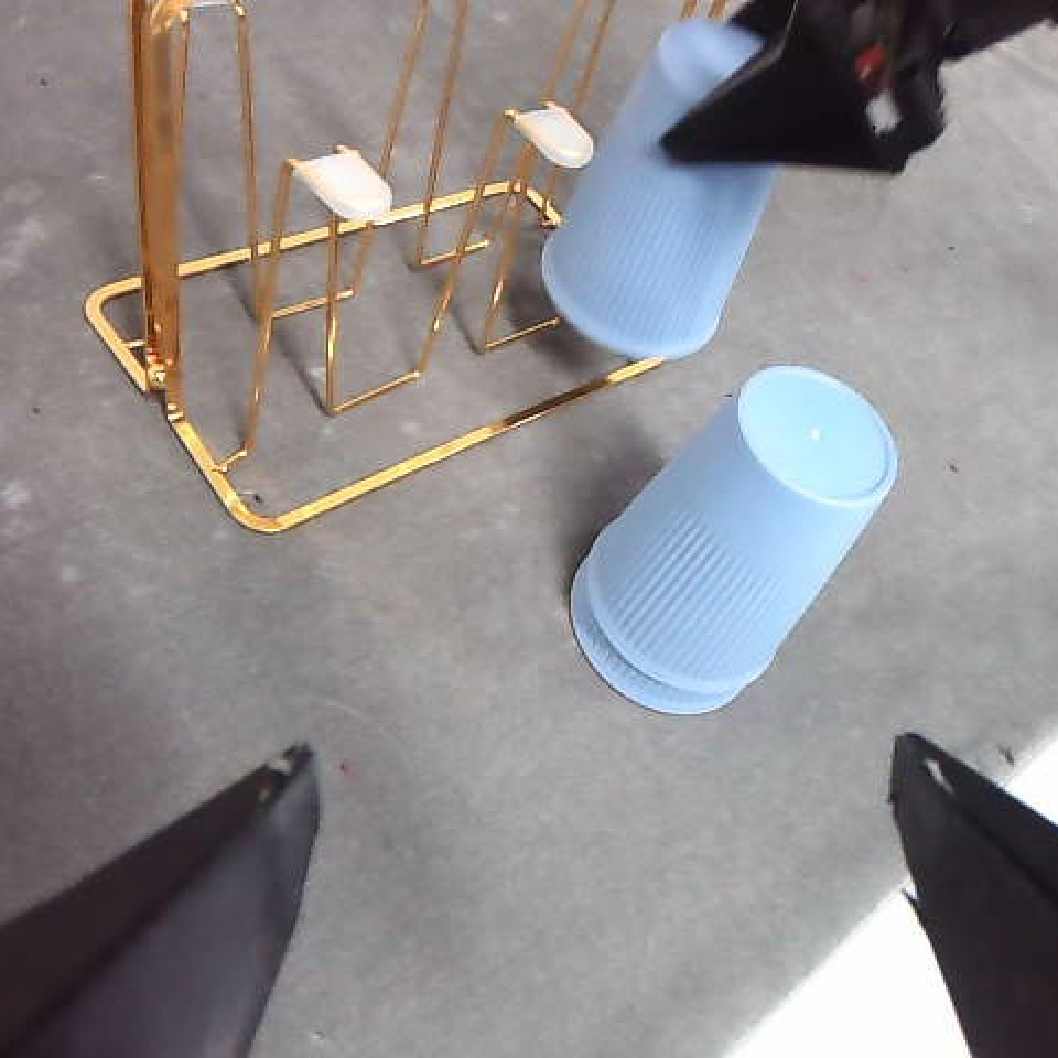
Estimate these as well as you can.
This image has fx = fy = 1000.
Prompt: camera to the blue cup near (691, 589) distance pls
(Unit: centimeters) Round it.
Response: Its depth is about 34 centimeters.

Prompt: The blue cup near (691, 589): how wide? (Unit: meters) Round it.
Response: It measures about 0.07 meters.

